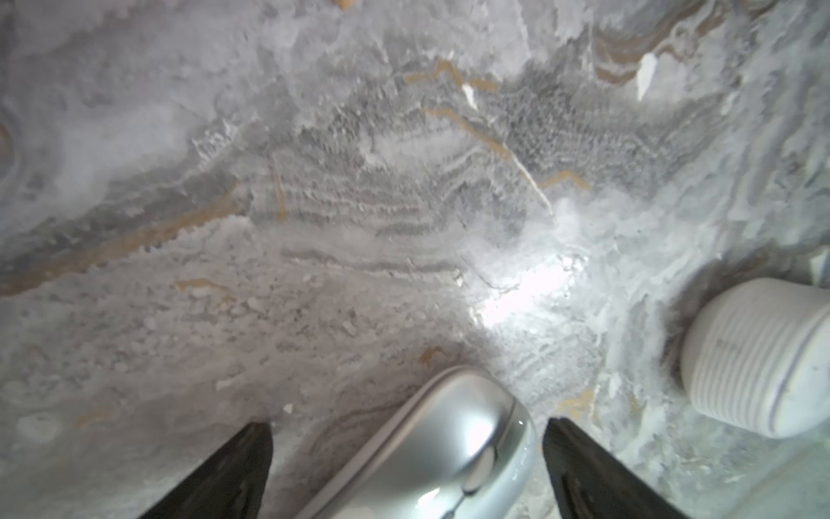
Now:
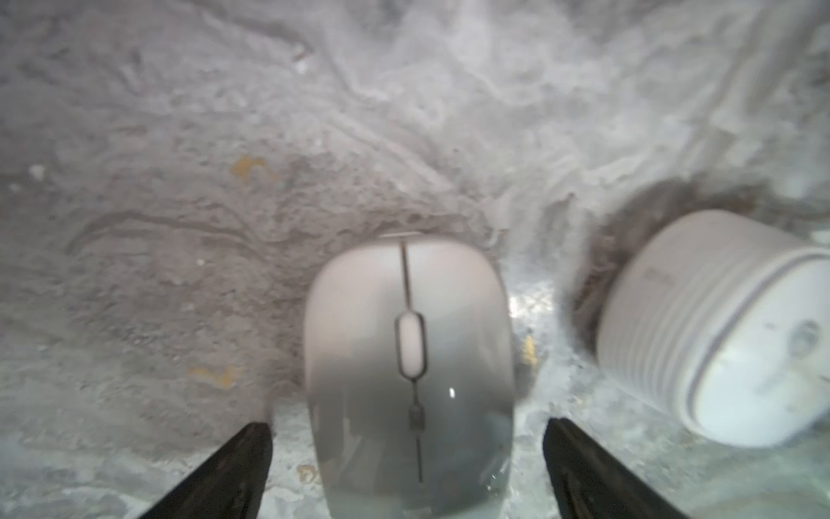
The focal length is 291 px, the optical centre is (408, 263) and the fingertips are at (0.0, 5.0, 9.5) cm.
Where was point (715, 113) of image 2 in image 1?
[730, 213]
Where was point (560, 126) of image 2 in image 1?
[631, 256]
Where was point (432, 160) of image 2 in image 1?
[550, 307]
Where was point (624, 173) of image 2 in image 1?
[678, 269]
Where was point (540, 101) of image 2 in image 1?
[616, 247]
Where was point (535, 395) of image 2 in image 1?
[641, 433]
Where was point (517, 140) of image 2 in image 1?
[605, 275]
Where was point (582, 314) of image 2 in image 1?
[666, 367]
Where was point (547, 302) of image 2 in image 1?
[640, 369]
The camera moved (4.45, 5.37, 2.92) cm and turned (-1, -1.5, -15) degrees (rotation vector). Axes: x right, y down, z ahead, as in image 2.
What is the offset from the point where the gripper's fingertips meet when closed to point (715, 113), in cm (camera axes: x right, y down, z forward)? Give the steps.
Match in image 1: (730, 213)
Lens distortion: small
Without the rotation = (730, 213) rotated by (1, 1.5, 15) degrees = (750, 295)
Shift in y = 295 − 113 = 182 px
Pixels from centre = 295 − 263 = 32 px
Depth = (focal length × move down − pixels from centre × move ahead) ÷ shift = (291 × 5.37 − 32 × 2.92) ÷ 182 = (1562.67 − 93.44) ÷ 182 = 1469.23 ÷ 182 = 8.1 cm
Right of the camera ≈ 8.6 cm
Down from the camera ≈ -3.9 cm
From the fingertips = (right, down, depth) − fingertips = (8.6, -3.9, 8.1) − (0.0, 5.0, 9.5) = (8.6, -8.9, -1.4) cm
If I closed now, would that point be between the fingertips? no
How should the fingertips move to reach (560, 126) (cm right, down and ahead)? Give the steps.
Match in image 1: (631, 256)
Lens distortion: small
Without the rotation = (631, 256) rotated by (1, 1.5, 15) degrees = (638, 311)
Shift in y = 311 − 126 = 185 px
Pixels from centre = 311 − 263 = 48 px
Depth = (focal length × move down − pixels from centre × move ahead) ÷ shift = (291 × 5.37 − 48 × 2.92) ÷ 185 = (1562.67 − 140.16) ÷ 185 = 1422.51 ÷ 185 = 7.7 cm
Right of the camera ≈ 4.0 cm
Down from the camera ≈ -3.4 cm
From the fingertips = (right, down, depth) − fingertips = (4.0, -3.4, 7.7) − (0.0, 5.0, 9.5) = (4.0, -8.4, -1.8) cm
If I closed now, would that point be between the fingertips? no
